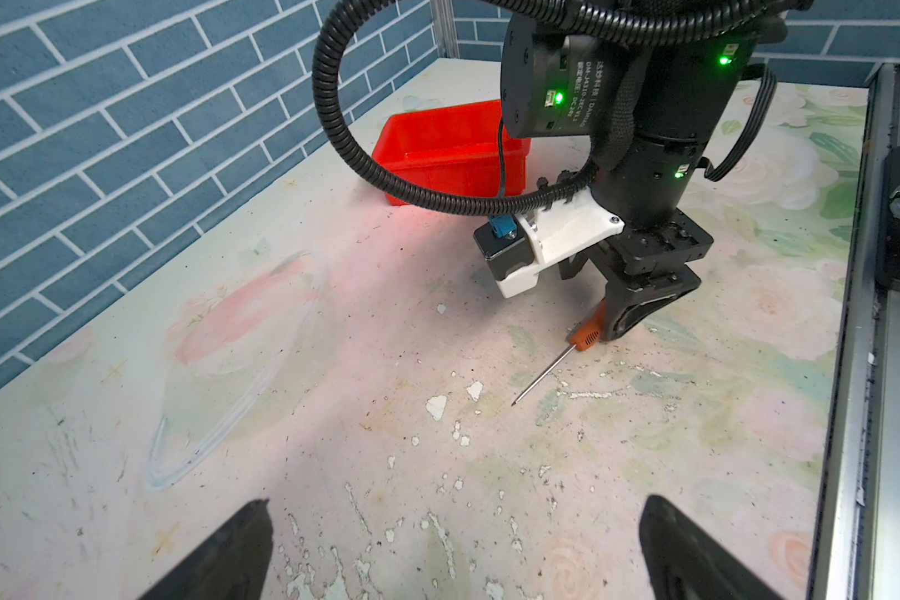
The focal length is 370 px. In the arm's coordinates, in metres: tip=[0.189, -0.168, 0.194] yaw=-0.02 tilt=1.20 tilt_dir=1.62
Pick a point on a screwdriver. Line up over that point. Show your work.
Screwdriver: pixel (586, 334)
Where the gripper would land: (504, 585)
Gap right in the image ≈ 0.085 m
Gap up in the image ≈ 0.156 m
Image right, in the arm's axes = (cos(yaw), sin(yaw)) = (cos(-0.02), sin(-0.02)) = (1.000, -0.020)
Image up, in the arm's axes = (-sin(yaw), cos(yaw)) = (0.020, 1.000)
Move = gap right × image right + gap up × image up = 0.085 × (1.000, -0.020) + 0.156 × (0.020, 1.000) = (0.088, 0.154) m
Goal = tip + move = (0.189, -0.168) + (0.088, 0.154) = (0.277, -0.014) m
Distance to move = √(0.088² + 0.154²) = 0.177 m
Lined up before the move (within 0.02 m)? 0.177 ≥ 0.02, so no
